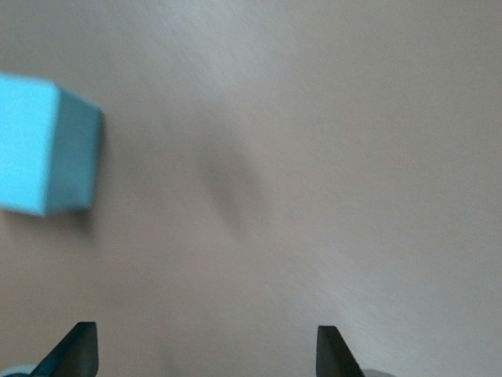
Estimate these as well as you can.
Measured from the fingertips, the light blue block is 13.1 centimetres away.
